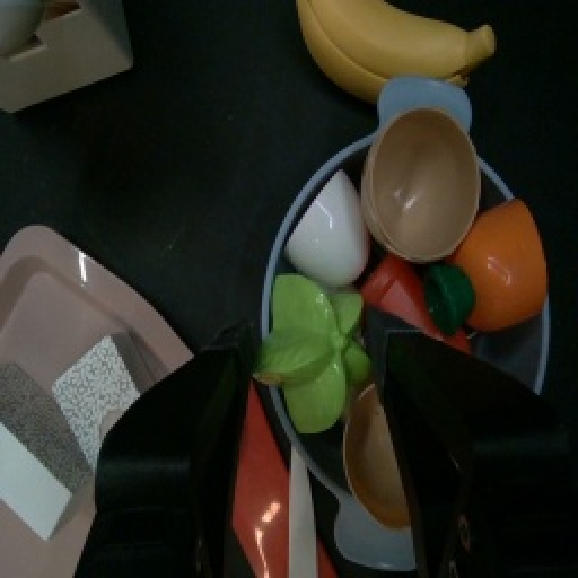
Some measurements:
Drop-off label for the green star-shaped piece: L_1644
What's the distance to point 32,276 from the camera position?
19.6 cm.

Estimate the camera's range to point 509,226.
11.8 cm.

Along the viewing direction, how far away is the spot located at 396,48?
15.7 cm.

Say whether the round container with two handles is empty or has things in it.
It has several things in it.

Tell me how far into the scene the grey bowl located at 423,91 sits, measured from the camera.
13.4 cm.

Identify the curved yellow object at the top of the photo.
It is a banana, probably a toy one.

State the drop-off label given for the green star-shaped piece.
The drop-off label is L_1644.

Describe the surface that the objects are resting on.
A plain black surface.

